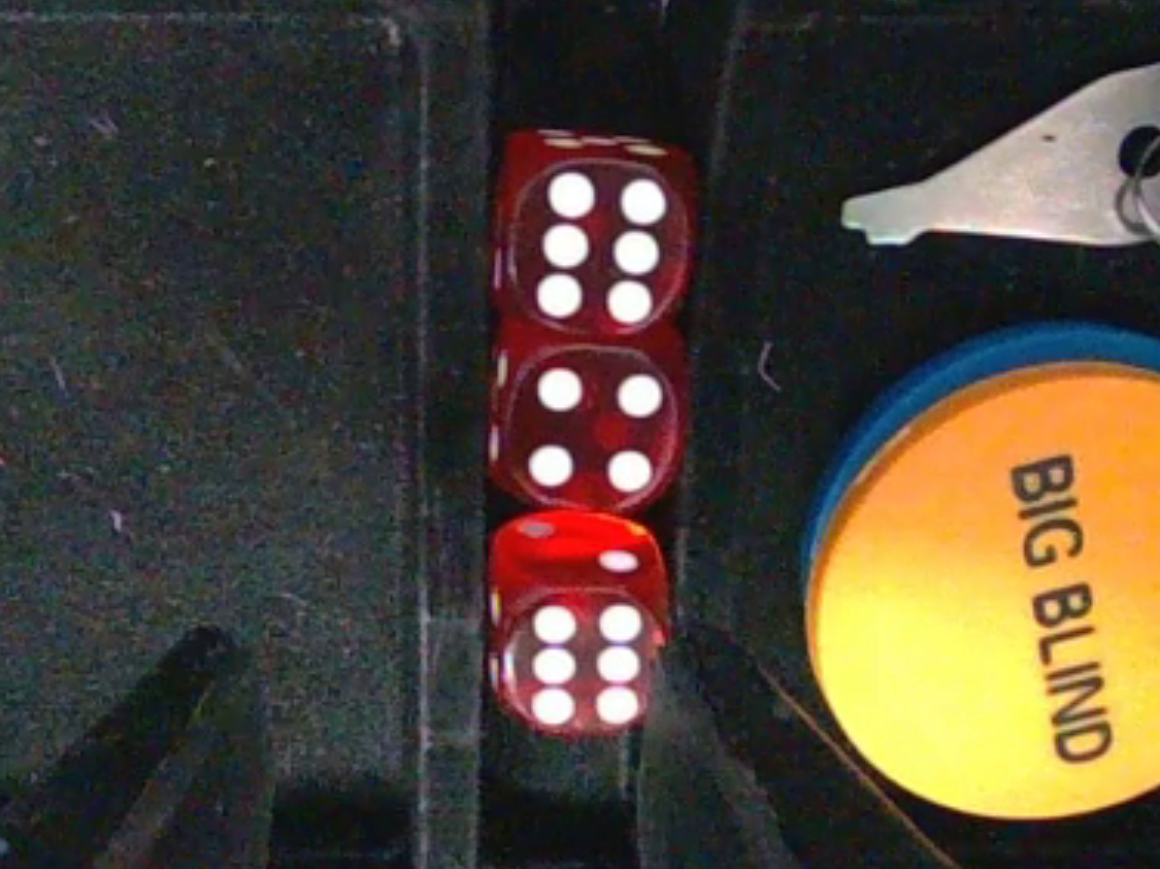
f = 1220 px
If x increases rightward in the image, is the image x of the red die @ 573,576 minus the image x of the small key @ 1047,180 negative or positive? negative
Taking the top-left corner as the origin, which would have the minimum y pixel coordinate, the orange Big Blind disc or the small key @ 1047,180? the small key
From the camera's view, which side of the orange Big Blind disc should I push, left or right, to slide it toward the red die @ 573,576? right
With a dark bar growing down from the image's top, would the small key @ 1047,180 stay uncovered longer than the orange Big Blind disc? no
